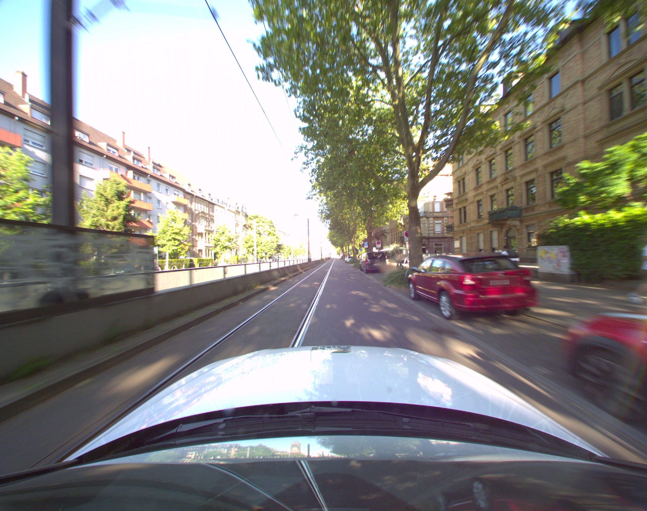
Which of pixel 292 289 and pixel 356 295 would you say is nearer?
pixel 356 295

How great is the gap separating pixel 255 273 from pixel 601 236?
33307mm

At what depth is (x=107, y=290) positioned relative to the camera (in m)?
3.91

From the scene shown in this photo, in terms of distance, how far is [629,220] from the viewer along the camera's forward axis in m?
7.76

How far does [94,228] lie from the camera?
25.4 metres

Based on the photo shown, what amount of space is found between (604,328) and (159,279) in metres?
6.86

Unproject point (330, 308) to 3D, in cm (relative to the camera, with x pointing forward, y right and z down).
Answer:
(781, 6, 174)

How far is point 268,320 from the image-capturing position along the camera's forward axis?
6.53 meters

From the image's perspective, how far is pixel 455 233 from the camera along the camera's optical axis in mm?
32260

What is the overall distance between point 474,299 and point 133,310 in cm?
669

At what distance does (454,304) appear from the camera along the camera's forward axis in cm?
547

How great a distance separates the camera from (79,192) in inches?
140

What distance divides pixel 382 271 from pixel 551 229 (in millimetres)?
14007

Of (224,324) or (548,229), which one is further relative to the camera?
(548,229)

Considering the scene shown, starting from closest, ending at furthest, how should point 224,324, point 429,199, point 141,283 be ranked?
point 141,283
point 224,324
point 429,199

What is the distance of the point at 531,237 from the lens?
1138 cm

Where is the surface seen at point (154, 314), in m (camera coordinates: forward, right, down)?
(4.93, -3.54, 1.21)

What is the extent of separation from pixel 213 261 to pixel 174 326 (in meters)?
56.1

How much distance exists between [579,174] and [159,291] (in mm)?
13630

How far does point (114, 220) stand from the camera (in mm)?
26234

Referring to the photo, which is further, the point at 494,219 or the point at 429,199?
the point at 429,199

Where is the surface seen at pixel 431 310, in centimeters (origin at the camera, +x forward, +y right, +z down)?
(716, 306, 165)

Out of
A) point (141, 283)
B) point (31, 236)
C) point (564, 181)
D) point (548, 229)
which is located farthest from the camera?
point (31, 236)
